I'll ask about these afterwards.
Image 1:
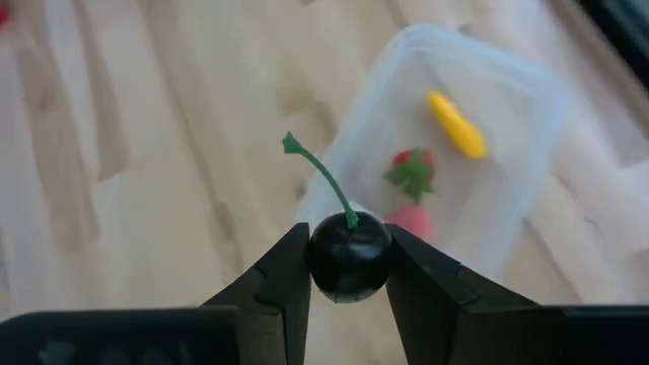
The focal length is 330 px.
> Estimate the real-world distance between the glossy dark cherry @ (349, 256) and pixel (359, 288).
Approx. 0.9 centimeters
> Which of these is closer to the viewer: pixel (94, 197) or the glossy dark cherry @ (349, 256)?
The glossy dark cherry @ (349, 256)
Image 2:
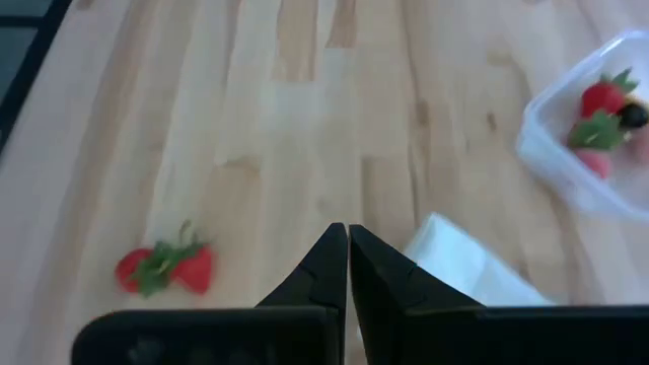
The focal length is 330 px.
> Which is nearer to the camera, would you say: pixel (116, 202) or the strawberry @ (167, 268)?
The strawberry @ (167, 268)
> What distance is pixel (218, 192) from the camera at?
Approx. 28.0 centimeters
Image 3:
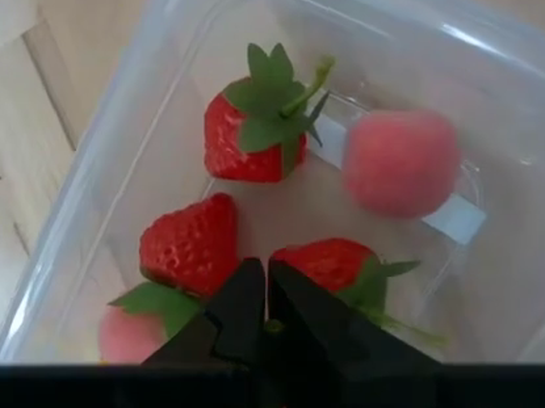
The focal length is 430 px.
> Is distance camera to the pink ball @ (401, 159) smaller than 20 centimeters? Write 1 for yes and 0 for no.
1
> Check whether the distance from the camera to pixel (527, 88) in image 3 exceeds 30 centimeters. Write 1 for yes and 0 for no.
0
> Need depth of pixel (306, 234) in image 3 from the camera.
Approx. 14.6 centimeters
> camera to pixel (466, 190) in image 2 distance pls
Approx. 28.7 centimeters
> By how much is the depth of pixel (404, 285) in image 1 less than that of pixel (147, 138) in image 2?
21.4 centimeters
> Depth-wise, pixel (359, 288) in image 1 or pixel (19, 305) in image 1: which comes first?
Pixel (359, 288) in image 1
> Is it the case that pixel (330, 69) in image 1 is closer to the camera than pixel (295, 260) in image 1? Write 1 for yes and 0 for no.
0
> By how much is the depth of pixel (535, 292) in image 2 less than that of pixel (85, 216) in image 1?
5.1 centimeters
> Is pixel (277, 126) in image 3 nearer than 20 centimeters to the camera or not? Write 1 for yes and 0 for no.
1
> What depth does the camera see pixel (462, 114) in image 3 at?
Approx. 13.5 centimeters
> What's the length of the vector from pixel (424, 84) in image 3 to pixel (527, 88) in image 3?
Approx. 2.8 centimeters
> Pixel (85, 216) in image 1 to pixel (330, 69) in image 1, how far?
Approx. 24.7 centimeters
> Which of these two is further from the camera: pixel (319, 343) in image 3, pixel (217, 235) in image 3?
Pixel (217, 235) in image 3
